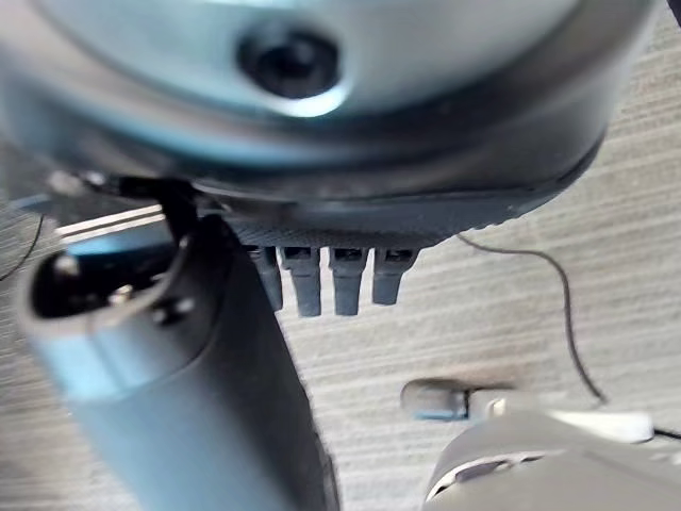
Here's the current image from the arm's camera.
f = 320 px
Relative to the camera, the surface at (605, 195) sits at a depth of 0.57 m.
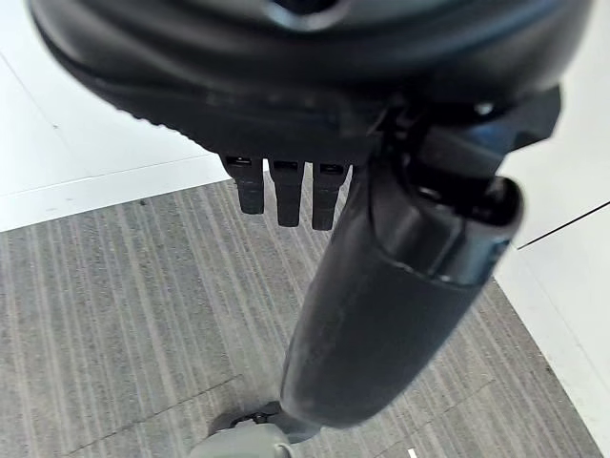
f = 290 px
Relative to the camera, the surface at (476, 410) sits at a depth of 0.63 m.
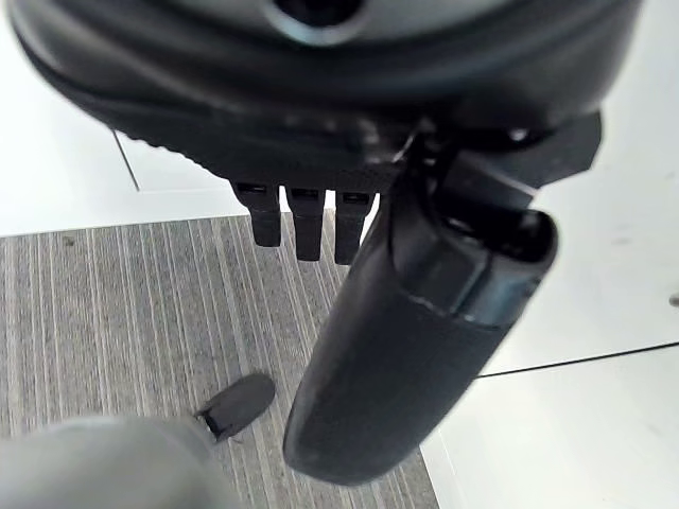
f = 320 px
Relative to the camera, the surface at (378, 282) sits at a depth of 0.06 m.
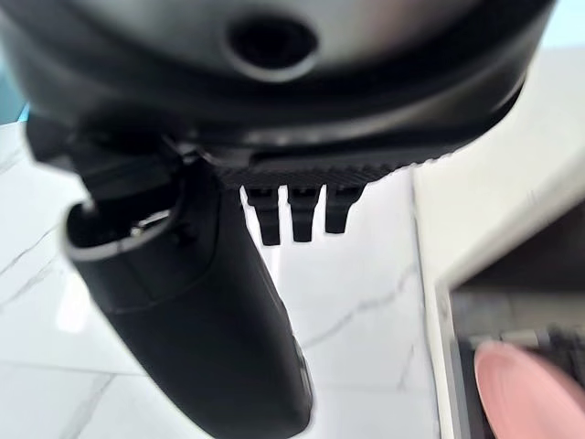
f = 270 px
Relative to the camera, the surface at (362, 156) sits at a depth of 0.06 m.
